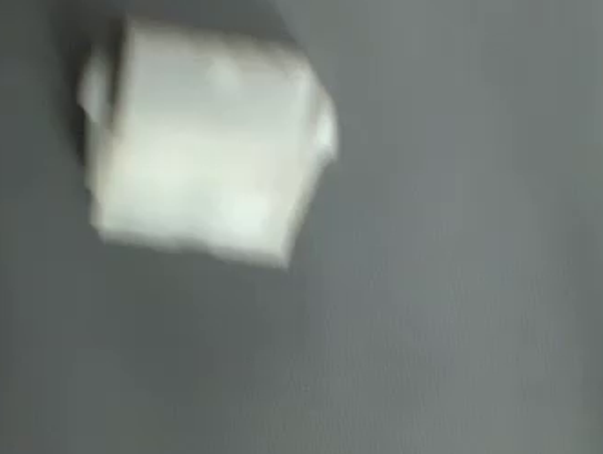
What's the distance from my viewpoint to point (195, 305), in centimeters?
~17.8 centimeters
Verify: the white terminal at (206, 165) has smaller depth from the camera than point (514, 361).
Yes
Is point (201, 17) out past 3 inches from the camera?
Yes
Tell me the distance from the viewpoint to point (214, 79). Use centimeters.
~15.0 centimeters
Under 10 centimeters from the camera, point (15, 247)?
No
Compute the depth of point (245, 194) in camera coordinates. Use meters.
~0.157 meters
